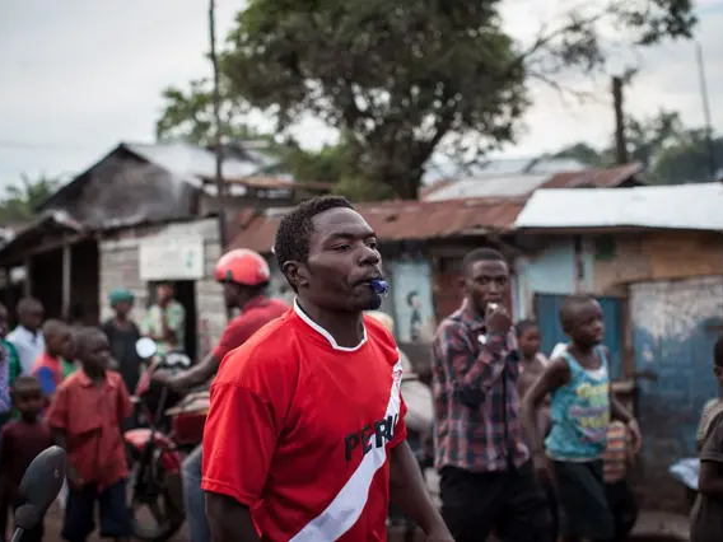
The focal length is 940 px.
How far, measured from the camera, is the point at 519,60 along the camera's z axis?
1889 centimetres

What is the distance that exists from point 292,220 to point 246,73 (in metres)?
16.8

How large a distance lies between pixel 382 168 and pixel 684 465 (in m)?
13.2

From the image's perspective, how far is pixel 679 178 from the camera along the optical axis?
891 inches

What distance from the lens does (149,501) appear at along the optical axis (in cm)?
756

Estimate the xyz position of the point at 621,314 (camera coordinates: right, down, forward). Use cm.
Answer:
(254, 43, 922)

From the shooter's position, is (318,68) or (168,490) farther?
(318,68)

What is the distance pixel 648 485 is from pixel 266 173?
14.4 metres

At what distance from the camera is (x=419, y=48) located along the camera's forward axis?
59.9ft

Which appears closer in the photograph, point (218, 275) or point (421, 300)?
point (218, 275)

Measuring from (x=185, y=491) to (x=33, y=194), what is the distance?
4446cm

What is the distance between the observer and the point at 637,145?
1026 inches

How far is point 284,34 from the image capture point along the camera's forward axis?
18.1 metres

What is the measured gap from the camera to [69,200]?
72.1 ft

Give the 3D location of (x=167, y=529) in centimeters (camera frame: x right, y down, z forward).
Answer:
(-154, 205, 749)

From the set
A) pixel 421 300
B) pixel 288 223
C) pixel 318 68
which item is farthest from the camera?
pixel 318 68

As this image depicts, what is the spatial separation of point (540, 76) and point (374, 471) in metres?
17.3

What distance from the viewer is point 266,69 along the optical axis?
1861cm

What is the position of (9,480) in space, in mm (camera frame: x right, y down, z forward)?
(-2542, 1512, 6820)

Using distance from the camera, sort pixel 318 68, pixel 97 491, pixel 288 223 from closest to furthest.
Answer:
pixel 288 223
pixel 97 491
pixel 318 68

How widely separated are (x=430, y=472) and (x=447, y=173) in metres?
14.5

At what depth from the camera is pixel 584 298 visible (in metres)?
5.74
